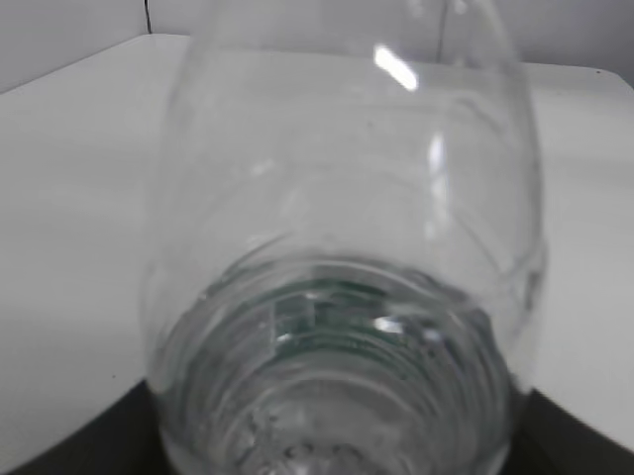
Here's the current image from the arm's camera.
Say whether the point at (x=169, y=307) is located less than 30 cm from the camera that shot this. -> Yes
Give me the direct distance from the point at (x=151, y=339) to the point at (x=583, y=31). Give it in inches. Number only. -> 22
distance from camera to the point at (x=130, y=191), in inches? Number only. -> 11
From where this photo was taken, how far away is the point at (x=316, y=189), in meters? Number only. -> 0.29
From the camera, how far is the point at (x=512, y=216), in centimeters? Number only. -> 28
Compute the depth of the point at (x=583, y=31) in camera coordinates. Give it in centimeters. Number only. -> 54
